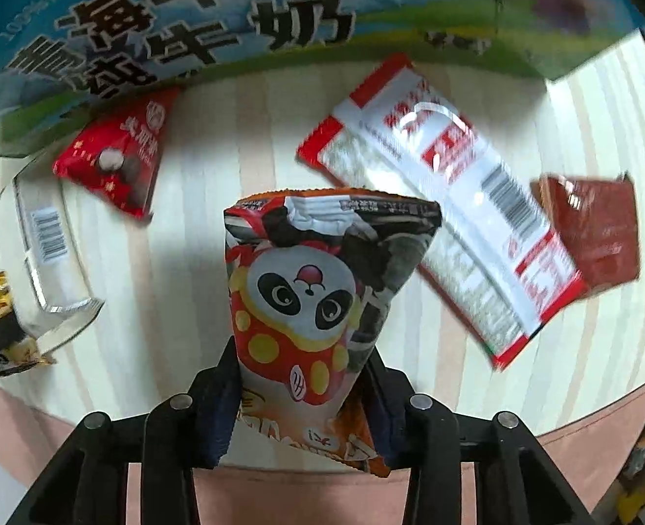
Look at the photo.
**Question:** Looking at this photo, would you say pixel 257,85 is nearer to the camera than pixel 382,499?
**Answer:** Yes

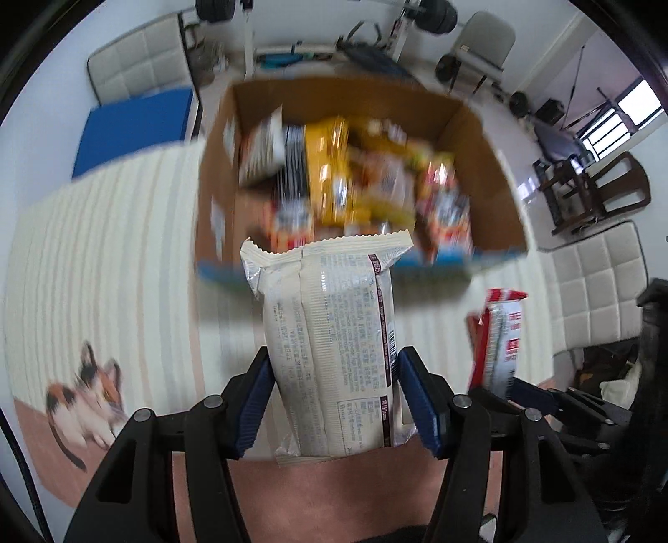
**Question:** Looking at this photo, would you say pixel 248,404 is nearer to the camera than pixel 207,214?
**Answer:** Yes

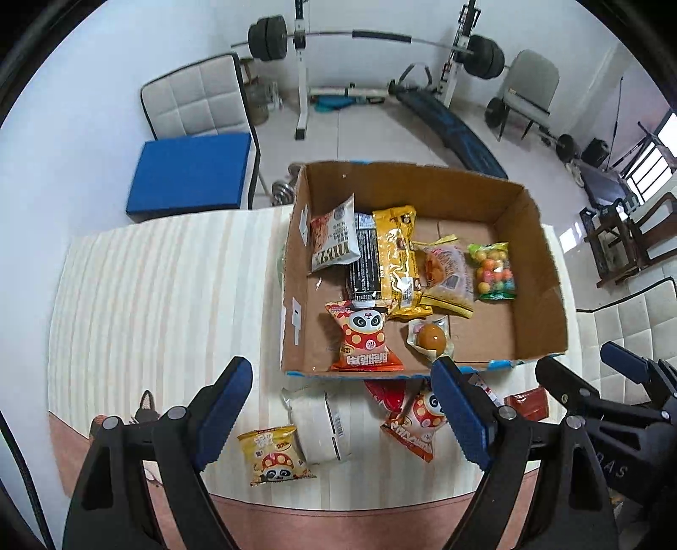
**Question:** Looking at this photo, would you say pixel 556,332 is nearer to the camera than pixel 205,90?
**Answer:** Yes

